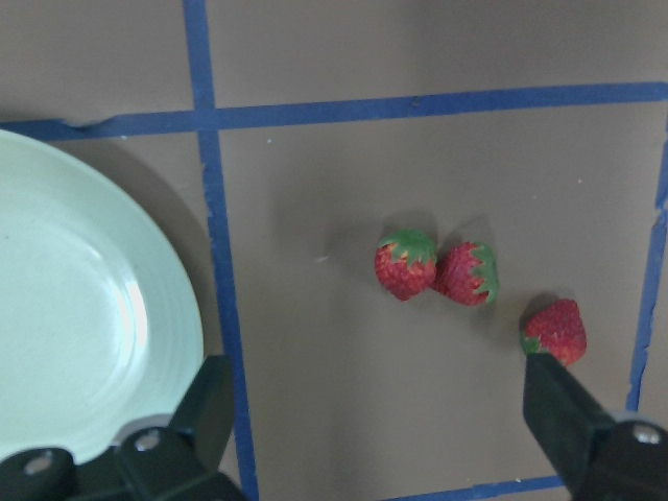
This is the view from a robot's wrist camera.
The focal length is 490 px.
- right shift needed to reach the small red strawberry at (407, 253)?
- yes
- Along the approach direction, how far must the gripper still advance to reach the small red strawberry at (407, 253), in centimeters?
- 7.8 centimeters
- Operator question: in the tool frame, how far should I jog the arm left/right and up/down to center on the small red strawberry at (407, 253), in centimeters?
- right by 1.8 centimeters / up by 2.1 centimeters
